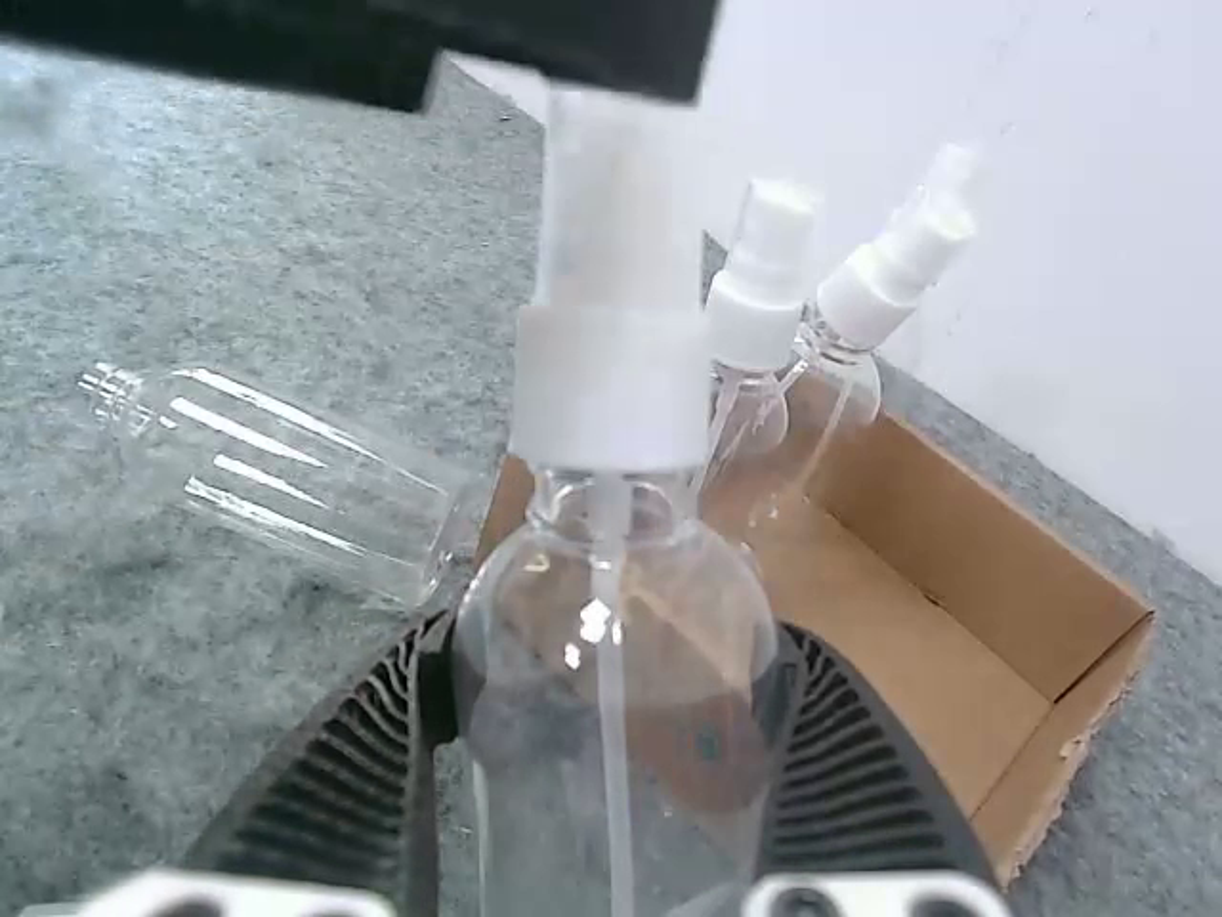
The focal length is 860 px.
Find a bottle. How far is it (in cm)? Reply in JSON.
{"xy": [316, 488], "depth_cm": 29.3}
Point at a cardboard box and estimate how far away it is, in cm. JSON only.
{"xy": [999, 644], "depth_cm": 33.7}
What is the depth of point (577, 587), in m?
0.10
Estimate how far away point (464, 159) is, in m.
0.52
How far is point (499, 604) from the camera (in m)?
0.11
